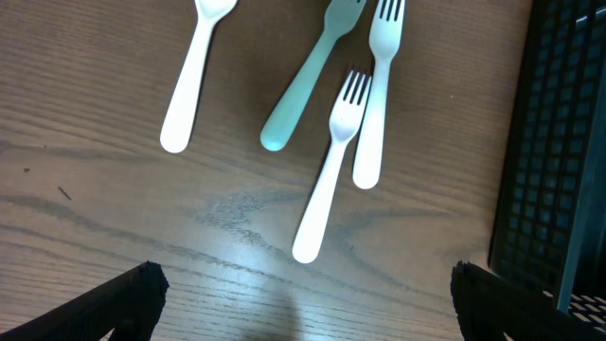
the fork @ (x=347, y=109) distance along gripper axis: 17.7 cm
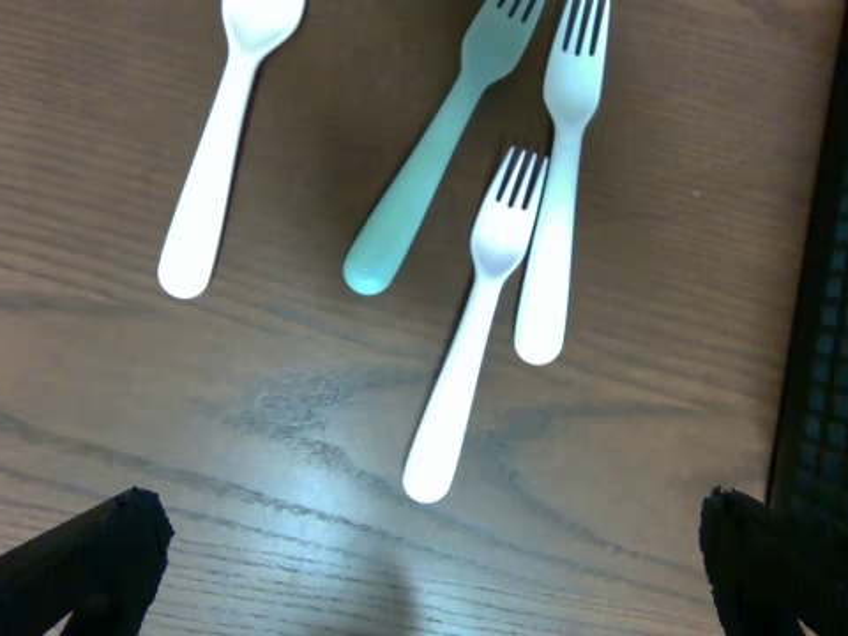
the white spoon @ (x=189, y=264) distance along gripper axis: 16.3 cm
